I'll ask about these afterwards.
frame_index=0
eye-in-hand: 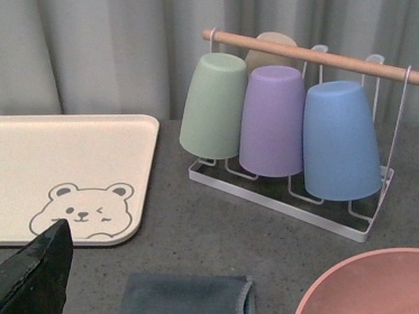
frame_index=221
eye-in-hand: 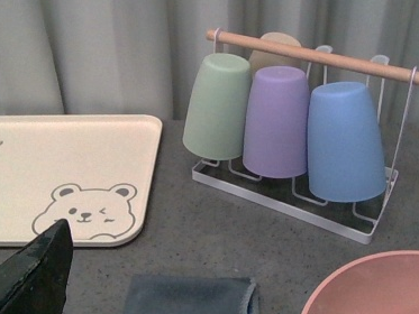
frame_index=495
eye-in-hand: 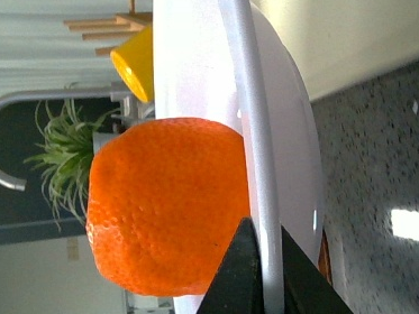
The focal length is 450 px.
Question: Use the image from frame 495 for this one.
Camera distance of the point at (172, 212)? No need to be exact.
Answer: About 6 inches.

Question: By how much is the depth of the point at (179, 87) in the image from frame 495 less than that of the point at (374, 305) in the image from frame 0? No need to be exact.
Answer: 4 inches.

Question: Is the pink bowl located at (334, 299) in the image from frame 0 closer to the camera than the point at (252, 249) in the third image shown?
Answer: No.

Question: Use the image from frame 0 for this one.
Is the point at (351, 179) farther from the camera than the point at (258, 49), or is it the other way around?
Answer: The point at (258, 49).

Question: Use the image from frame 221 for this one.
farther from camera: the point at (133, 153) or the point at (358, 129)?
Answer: The point at (133, 153).

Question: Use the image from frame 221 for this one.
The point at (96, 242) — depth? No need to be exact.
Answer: About 19 inches.

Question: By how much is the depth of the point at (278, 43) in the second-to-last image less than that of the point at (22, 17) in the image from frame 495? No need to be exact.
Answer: 13 inches.

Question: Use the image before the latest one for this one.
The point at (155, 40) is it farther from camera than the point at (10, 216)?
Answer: Yes.

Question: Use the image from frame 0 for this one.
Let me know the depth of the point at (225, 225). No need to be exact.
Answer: About 20 inches.

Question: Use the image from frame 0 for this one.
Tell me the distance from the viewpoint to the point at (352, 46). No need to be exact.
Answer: About 26 inches.

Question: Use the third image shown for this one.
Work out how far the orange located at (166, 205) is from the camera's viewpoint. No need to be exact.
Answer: About 6 inches.

